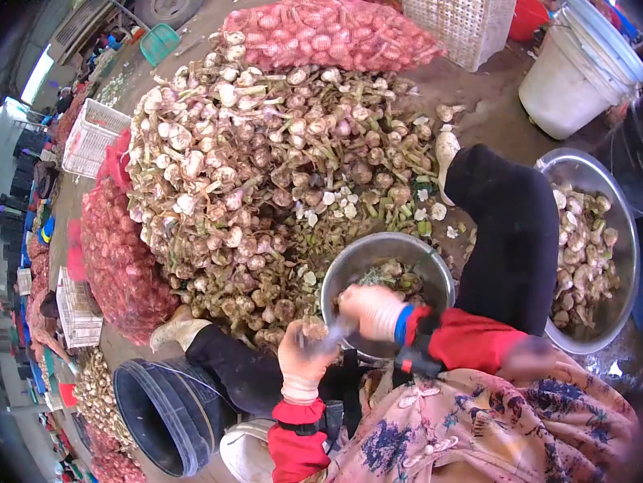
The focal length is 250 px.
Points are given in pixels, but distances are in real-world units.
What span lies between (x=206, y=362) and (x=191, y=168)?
52.5 centimetres

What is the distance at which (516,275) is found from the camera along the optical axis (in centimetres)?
24.7

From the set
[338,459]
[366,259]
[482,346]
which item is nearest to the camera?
[338,459]

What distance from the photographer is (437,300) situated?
59.2 centimetres

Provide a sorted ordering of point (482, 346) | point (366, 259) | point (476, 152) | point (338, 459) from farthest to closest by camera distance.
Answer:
point (366, 259)
point (476, 152)
point (482, 346)
point (338, 459)

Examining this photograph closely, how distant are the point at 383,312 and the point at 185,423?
51.5cm

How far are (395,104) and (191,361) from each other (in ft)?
3.477

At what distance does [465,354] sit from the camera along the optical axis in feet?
0.853

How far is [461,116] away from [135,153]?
1.061 m

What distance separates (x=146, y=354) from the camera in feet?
3.252

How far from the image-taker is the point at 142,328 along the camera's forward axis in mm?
713

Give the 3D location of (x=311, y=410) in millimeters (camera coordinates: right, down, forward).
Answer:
(-17, 251, 310)

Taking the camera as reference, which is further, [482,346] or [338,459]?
[482,346]

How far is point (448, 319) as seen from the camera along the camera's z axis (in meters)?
0.323

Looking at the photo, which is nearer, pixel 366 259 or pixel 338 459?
pixel 338 459

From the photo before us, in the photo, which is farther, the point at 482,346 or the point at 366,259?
the point at 366,259

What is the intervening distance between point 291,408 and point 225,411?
40.5 centimetres

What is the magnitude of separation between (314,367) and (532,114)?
40.70 inches

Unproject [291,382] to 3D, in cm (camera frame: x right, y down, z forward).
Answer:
(-4.7, 21.4, 33.4)

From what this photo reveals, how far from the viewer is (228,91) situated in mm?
502

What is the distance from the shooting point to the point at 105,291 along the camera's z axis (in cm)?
64.2

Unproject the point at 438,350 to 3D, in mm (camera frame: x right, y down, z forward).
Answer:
(159, 149, 292)

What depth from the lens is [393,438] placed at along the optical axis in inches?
8.24
